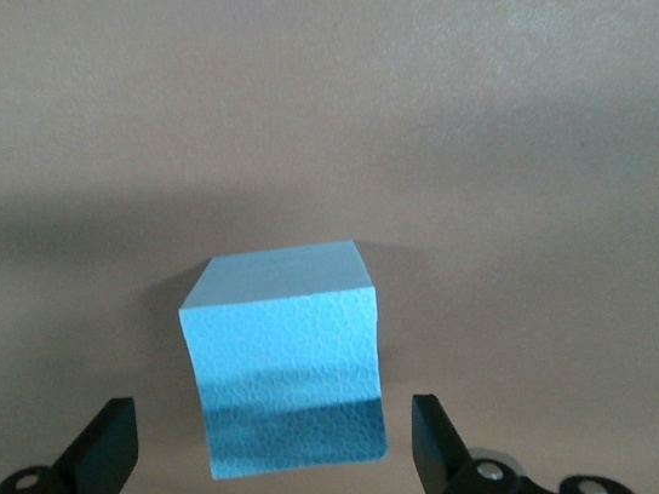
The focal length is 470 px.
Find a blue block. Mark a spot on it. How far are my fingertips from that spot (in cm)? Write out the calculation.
Where the fingertips would meet: pixel (275, 404), depth ≈ 16.4 cm
Blue block: pixel (284, 360), depth ≈ 13.7 cm
Forward = object depth - fingertip depth = 13.7 - 16.4 = -2.7 cm
Right of the fingertips ≈ 0.4 cm
Down from the fingertips ≈ -2.3 cm
Total distance = √(forward² + right² + down²) = √((-2.7)² + 0.4² + (-2.3)²) = 3.6 cm
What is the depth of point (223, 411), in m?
0.140
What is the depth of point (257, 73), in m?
0.180
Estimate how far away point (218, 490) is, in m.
0.219
